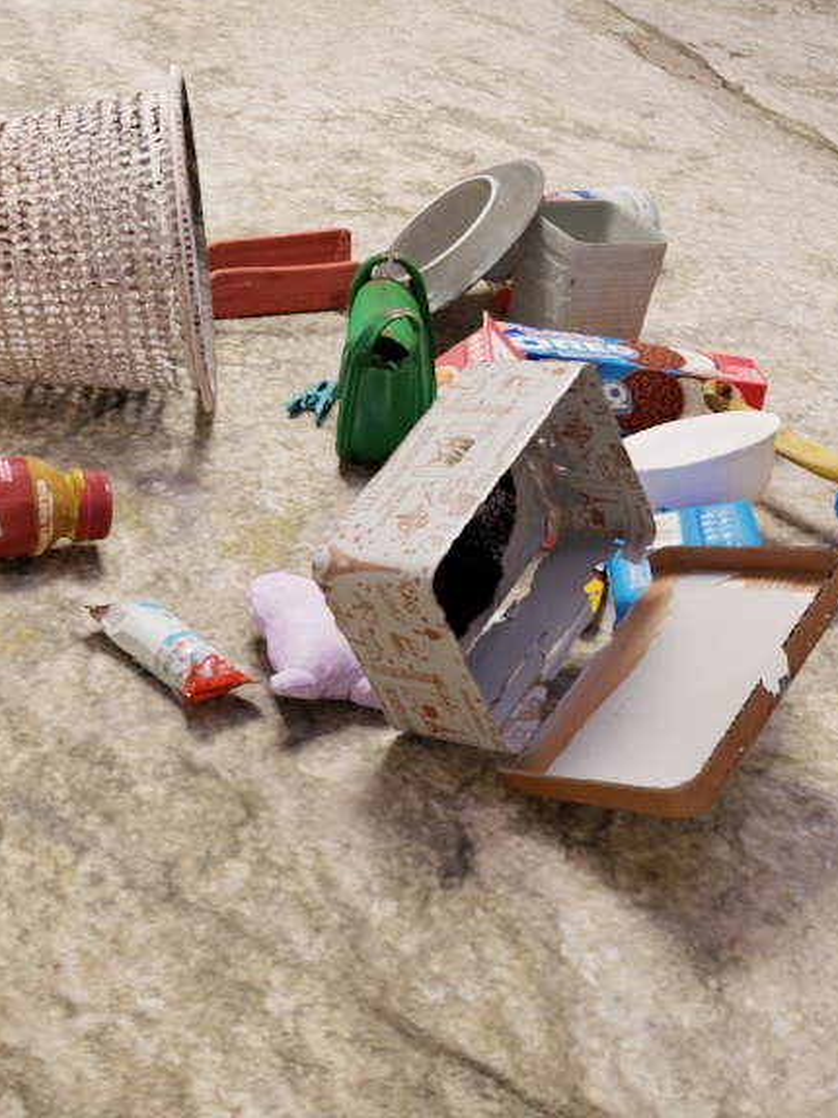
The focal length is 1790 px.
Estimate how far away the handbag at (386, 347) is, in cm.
118.9
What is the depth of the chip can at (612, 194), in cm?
152.7
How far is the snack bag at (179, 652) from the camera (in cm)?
93.2
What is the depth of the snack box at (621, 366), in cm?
130.1
